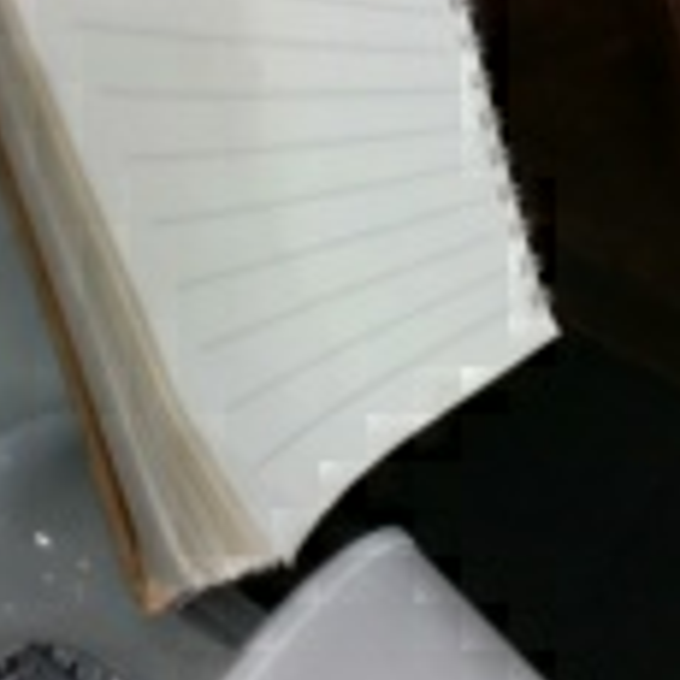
Estimate the distance between the camera and the spot at pixel (659, 263). Measure in inches. Reply in plain English.

From where the picture was taken, the spot at pixel (659, 263) is about 14.6 inches away.

please estimate depth for the spot at pixel (369, 594)
Measure in inches. Reply in plain English.

In this image, the depth of the spot at pixel (369, 594) is roughly 11.8 inches.

How much is the distance from the spot at pixel (369, 594) to the spot at pixel (328, 251)? Measure in inches. Reply in plain English.

As the crow flies, the spot at pixel (369, 594) to the spot at pixel (328, 251) is 7.4 inches.

Please report the distance between the lens and the spot at pixel (62, 68). Measure in inches. Reply in plain English.

In this image, the depth of the spot at pixel (62, 68) is roughly 4.0 inches.

